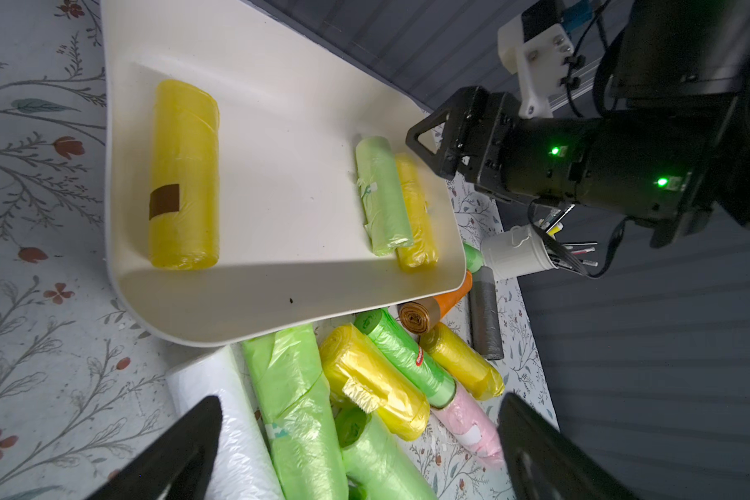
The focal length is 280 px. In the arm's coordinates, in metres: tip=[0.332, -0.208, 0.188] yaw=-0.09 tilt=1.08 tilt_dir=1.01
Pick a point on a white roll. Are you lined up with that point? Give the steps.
White roll: pixel (243, 476)
Spot straight below the gripper: (231, 398)
Offset right in the picture: about 0.016 m
Offset up in the picture: about -0.041 m
Picture right, in the arm's axes = (cos(yaw), sin(yaw)) = (cos(-0.09), sin(-0.09)) = (0.996, -0.090)
Picture up, in the arm's axes = (-sin(yaw), cos(yaw)) = (0.090, 0.996)
Move = offset right * picture right + offset up * picture up = 0.016 * (0.996, -0.090) + (-0.041) * (0.090, 0.996) = (0.012, -0.042) m
New position = tip + move = (0.332, -0.208) + (0.012, -0.042) = (0.344, -0.250) m
Length of the move = sqrt(0.012^2 + (-0.042)^2) = 0.044 m
Lined up (within 0.02 m)? 0.044 >= 0.02, so no
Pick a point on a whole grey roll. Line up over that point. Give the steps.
Whole grey roll: pixel (484, 320)
Spot straight below the gripper: (231, 398)
Offset right in the picture: about 0.391 m
Offset up in the picture: about 0.101 m
Picture right, in the arm's axes = (cos(yaw), sin(yaw)) = (cos(-0.09), sin(-0.09)) = (0.996, -0.090)
Picture up, in the arm's axes = (-sin(yaw), cos(yaw)) = (0.090, 0.996)
Move = offset right * picture right + offset up * picture up = 0.391 * (0.996, -0.090) + 0.101 * (0.090, 0.996) = (0.399, 0.065) m
New position = tip + move = (0.332, -0.208) + (0.399, 0.065) = (0.731, -0.143) m
Length of the move = sqrt(0.399^2 + 0.065^2) = 0.404 m
Lined up before the move (within 0.02 m)? 0.404 >= 0.02, so no
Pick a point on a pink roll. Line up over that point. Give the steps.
Pink roll: pixel (465, 419)
Spot straight below the gripper: (231, 398)
Offset right in the picture: about 0.278 m
Offset up in the picture: about -0.026 m
Picture right, in the arm's axes = (cos(yaw), sin(yaw)) = (cos(-0.09), sin(-0.09)) = (0.996, -0.090)
Picture up, in the arm's axes = (-sin(yaw), cos(yaw)) = (0.090, 0.996)
Move = offset right * picture right + offset up * picture up = 0.278 * (0.996, -0.090) + (-0.026) * (0.090, 0.996) = (0.275, -0.051) m
New position = tip + move = (0.332, -0.208) + (0.275, -0.051) = (0.607, -0.259) m
Length of the move = sqrt(0.275^2 + (-0.051)^2) = 0.280 m
Lined up before the move (within 0.02 m)? 0.280 >= 0.02, so no
